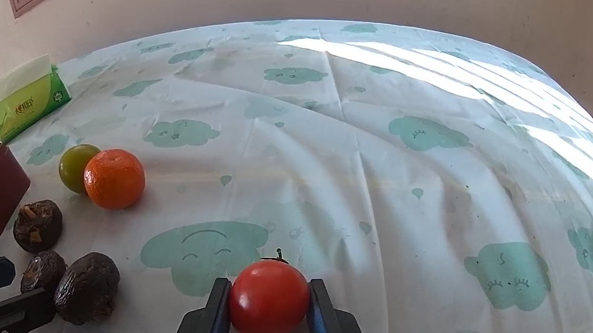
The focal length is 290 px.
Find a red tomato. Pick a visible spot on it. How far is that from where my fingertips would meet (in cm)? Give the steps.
Where the fingertips would meet: pixel (269, 291), depth ≈ 12.9 cm
Red tomato: pixel (270, 293), depth ≈ 9.9 cm
Forward = object depth - fingertip depth = 9.9 - 12.9 = -3.0 cm
Right of the fingertips ≈ 0.0 cm
Down from the fingertips ≈ -0.8 cm
Straight-line distance = √(forward² + right² + down²) = √((-3.0)² + 0.0² + (-0.8)²) = 3.1 cm
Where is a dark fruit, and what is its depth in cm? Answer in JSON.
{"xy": [85, 295], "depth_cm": 10.7}
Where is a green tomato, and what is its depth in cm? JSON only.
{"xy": [74, 160], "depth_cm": 16.9}
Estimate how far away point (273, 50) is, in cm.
33.8
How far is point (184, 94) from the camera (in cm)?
27.1
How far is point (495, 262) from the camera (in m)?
0.125
